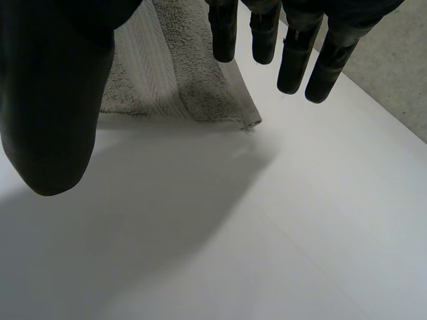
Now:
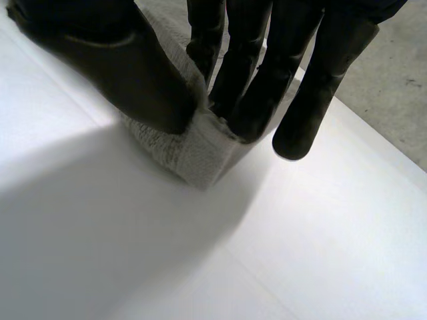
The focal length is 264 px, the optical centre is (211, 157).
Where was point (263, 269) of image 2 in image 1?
[329, 267]
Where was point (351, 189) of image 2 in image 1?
[394, 195]
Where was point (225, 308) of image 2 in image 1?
[306, 296]
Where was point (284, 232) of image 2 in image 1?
[342, 236]
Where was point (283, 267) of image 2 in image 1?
[344, 266]
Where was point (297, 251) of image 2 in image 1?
[353, 253]
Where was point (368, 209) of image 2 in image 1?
[410, 215]
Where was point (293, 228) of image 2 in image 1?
[349, 233]
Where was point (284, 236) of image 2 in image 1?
[342, 240]
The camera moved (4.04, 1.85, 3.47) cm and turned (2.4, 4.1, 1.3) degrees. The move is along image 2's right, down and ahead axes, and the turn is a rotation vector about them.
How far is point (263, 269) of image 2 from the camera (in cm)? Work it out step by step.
In image 1: (329, 267)
Lens distortion: small
Corrected for the turn = (329, 267) rotated by (-2.4, -4.1, -1.3) degrees = (311, 274)
Parallax in x = 311 - 263 = 48 px
Pixels from centre = 311 - 211 = 100 px
Depth = (focal length * move right - pixels from centre * move ahead) / parallax = (264 * 4.04 - 100 * 3.47) / 48 = (1066.56 - 347) / 48 = 719.56 / 48 = 15.0 cm
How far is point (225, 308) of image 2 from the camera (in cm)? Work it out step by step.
In image 1: (306, 296)
Lens distortion: small
Corrected for the turn = (306, 296) rotated by (-2.4, -4.1, -1.3) degrees = (290, 305)
Parallax in x = 290 - 225 = 65 px
Pixels from centre = 290 - 211 = 79 px
Depth = (focal length * move right - pixels from centre * move ahead) / parallax = (264 * 4.04 - 79 * 3.47) / 65 = (1066.56 - 274.13) / 65 = 792.43 / 65 = 12.2 cm
